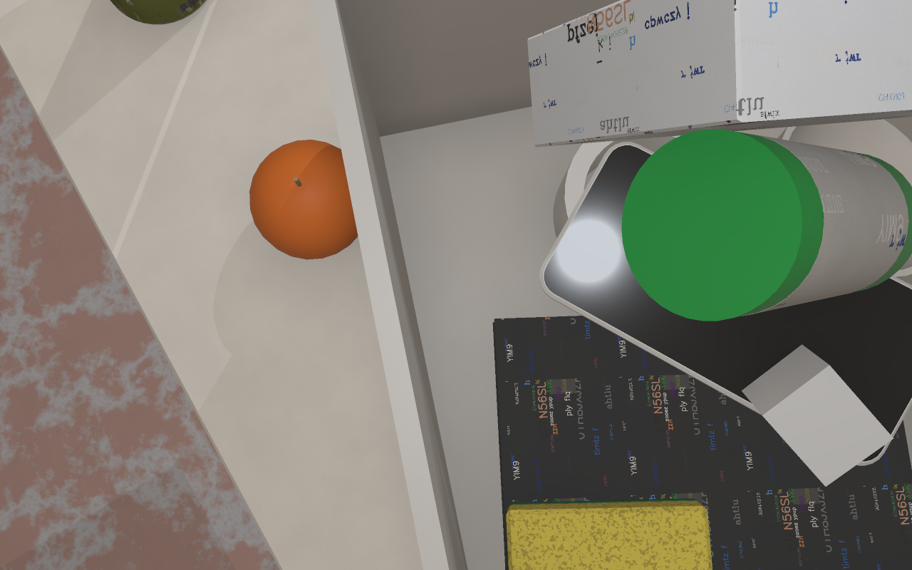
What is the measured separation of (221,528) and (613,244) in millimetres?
1202

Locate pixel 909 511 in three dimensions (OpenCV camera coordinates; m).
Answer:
(0.248, 0.124, 0.400)

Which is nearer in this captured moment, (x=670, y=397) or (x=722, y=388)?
(x=722, y=388)

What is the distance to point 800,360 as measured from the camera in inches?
11.20

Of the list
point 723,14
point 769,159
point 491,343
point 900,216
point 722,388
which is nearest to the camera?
point 723,14

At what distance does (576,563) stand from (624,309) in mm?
125

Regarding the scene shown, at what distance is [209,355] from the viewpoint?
449mm

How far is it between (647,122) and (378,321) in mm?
100

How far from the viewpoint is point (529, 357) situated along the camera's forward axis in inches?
16.32

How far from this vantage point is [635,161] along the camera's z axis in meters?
0.314

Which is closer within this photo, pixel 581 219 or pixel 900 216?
pixel 900 216

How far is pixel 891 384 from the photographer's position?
0.971 feet

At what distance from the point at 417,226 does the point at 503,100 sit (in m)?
0.094

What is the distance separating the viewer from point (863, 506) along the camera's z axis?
0.400 meters

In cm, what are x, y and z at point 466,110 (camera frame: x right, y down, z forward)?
(0.6, -10.8, 45.4)

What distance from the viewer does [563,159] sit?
466 millimetres

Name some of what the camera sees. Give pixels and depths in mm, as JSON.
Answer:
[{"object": "bottle", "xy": [762, 224], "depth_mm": 195}]

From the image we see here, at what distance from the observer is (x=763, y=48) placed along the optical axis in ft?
0.548
